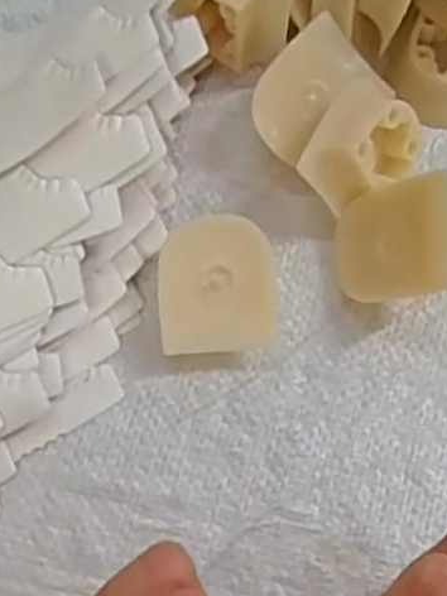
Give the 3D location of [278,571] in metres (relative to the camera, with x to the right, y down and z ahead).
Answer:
(0.018, 0.090, 0.260)

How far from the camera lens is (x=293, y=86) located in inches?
11.59

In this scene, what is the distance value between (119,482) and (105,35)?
5.79 inches

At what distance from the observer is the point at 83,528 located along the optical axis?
0.265 meters

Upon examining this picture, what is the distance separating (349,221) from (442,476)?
0.307ft

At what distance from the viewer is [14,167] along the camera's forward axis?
27.6 cm

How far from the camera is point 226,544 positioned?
0.263 metres

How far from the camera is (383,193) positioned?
0.280m

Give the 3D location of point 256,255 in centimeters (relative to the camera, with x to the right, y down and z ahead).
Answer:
(1.1, -1.4, 28.2)

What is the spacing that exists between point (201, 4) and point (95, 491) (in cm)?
17.4

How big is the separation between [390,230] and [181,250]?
0.232ft

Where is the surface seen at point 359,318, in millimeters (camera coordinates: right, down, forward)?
(48, 8, 291)

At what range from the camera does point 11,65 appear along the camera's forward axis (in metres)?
0.291

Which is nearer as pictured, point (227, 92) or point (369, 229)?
point (369, 229)

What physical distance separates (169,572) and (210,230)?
0.128 m

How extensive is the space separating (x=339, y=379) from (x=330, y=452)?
0.026 metres

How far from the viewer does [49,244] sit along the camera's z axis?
27.4cm

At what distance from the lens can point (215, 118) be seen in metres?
0.320

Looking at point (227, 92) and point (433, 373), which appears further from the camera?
point (227, 92)

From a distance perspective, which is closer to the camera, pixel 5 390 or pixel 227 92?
pixel 5 390

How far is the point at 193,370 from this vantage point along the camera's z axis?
286 millimetres
